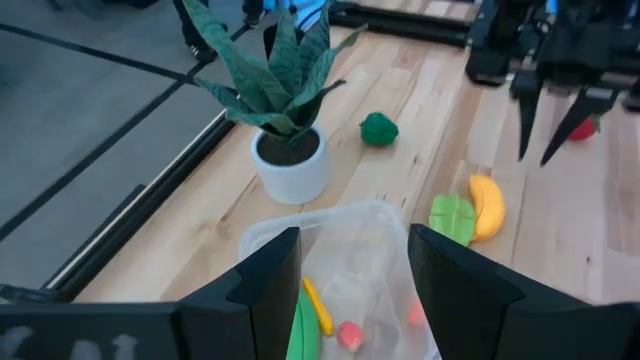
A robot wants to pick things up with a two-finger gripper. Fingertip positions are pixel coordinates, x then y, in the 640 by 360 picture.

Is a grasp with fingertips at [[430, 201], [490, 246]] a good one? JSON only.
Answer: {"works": true}

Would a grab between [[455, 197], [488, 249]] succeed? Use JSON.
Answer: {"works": true}

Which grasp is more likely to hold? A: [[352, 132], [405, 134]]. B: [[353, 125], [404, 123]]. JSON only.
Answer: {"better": "A", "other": "slips"}

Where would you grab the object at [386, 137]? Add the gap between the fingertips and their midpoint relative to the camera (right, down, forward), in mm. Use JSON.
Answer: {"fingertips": [[356, 124], [403, 144]], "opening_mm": 82, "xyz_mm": [85, -75, 495]}

